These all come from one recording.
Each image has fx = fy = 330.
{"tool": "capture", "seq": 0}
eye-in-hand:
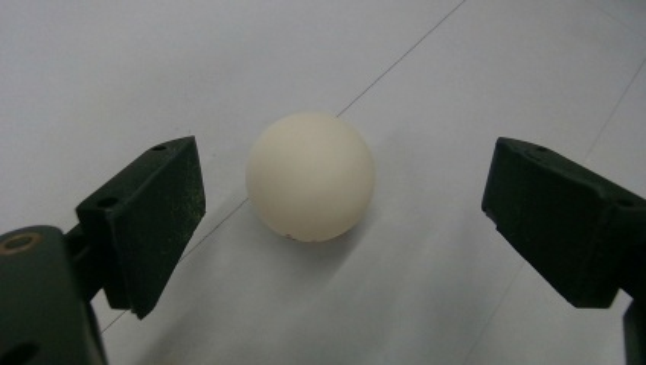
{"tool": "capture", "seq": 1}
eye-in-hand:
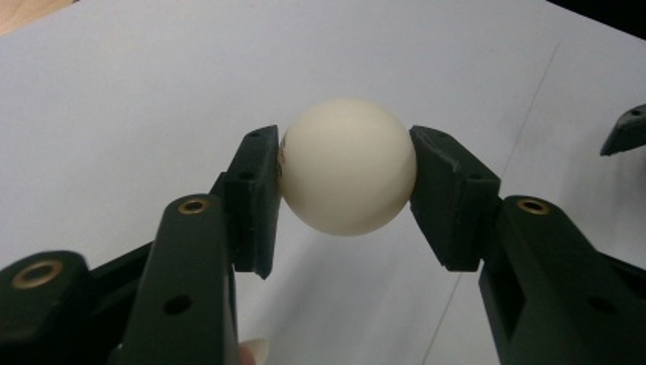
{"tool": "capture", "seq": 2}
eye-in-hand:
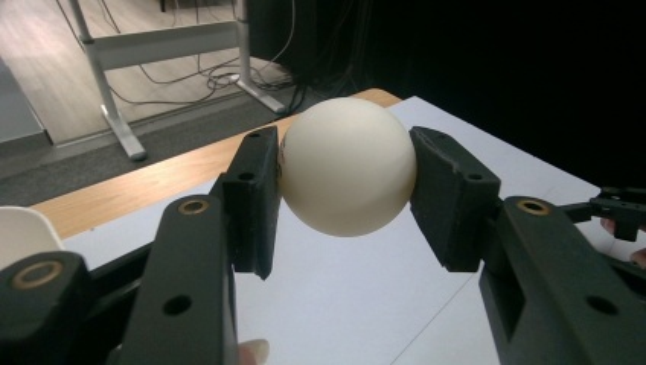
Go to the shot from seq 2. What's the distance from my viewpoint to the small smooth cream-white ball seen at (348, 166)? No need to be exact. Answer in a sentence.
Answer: The depth of the small smooth cream-white ball seen at (348, 166) is 4 in.
